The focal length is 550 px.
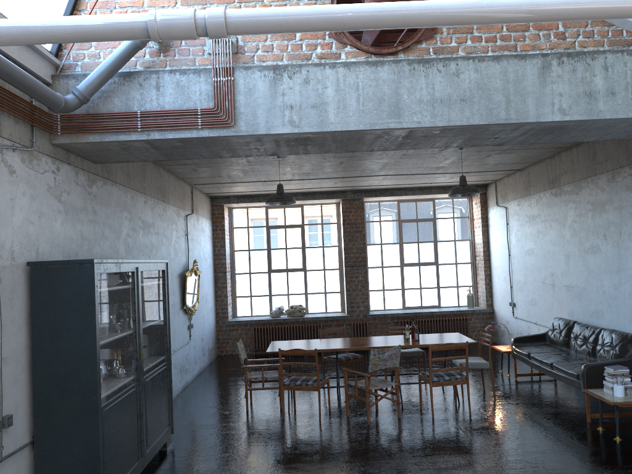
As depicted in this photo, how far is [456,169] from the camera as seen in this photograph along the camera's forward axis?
11.0 meters

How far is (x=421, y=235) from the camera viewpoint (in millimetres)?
14339

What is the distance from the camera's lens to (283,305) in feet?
45.9

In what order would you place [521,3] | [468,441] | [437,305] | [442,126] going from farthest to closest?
1. [437,305]
2. [468,441]
3. [442,126]
4. [521,3]

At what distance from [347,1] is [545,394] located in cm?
639

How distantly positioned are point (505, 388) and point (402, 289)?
560 centimetres

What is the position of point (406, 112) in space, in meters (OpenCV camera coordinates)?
(0.87, -1.19, 5.25)

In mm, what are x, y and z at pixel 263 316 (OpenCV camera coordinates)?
(-1365, 2052, 14162)

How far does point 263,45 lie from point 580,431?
18.8 feet

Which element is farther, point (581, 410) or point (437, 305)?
point (437, 305)

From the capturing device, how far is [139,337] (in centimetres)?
576

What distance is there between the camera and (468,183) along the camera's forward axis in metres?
13.2

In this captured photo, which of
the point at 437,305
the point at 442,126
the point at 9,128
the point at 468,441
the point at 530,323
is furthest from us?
the point at 437,305

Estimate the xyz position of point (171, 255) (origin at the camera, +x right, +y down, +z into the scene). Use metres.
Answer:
(-2.51, 0.33, 9.52)

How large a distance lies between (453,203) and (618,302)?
679 centimetres

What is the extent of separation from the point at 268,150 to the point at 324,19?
403 centimetres

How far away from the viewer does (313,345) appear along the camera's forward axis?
8390 millimetres

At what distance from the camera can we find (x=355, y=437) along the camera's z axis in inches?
265

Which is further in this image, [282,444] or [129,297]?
[282,444]

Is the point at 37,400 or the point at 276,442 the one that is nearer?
the point at 37,400

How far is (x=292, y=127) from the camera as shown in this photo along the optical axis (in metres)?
5.24

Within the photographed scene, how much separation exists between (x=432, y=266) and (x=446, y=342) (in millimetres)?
6361

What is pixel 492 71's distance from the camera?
5266mm
